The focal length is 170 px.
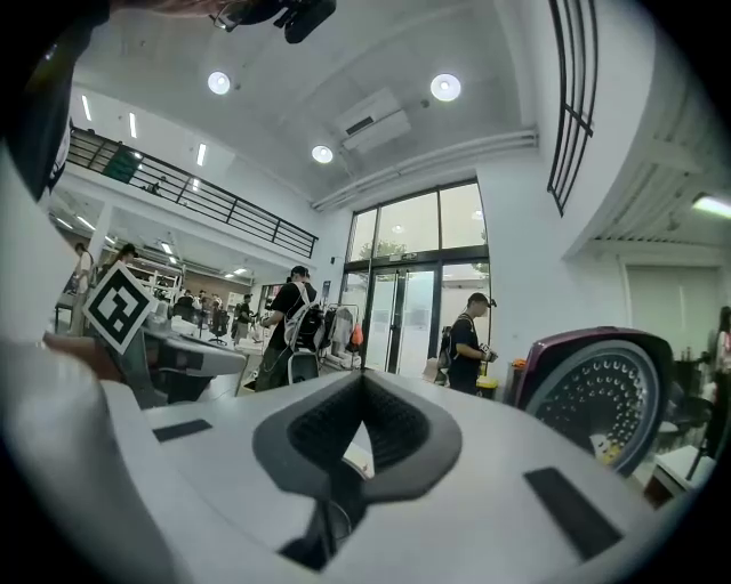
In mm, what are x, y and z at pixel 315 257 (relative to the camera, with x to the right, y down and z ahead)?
(-1600, -1015, 5350)

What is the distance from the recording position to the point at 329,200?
510.1cm

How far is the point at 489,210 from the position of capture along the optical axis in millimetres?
2649

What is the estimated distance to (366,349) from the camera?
151.72 inches

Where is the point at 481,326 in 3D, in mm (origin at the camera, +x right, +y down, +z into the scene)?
(1970, 649, 2591)

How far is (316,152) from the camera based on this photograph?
346.0 centimetres

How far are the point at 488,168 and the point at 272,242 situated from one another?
5.513m

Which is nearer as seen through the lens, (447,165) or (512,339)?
(512,339)

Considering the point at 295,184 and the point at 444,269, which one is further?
the point at 295,184

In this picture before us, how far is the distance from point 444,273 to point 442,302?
59.0 cm

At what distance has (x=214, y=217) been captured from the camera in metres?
3.031

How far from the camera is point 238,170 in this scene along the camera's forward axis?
344.2cm

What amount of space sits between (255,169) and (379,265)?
14.727 ft

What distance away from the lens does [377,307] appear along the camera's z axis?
3.942 metres

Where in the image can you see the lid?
(594, 394)

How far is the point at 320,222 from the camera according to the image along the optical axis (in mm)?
5716

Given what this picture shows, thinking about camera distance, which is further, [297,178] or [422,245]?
[297,178]

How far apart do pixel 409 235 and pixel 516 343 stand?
3034 mm
